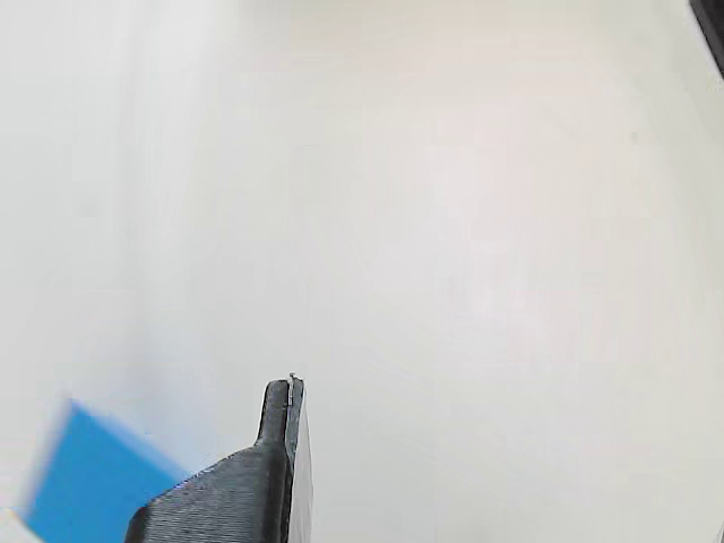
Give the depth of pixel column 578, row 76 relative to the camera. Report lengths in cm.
33.2
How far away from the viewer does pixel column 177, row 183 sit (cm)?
31.1
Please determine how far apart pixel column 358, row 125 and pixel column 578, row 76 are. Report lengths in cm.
10.3
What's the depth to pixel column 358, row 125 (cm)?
32.1
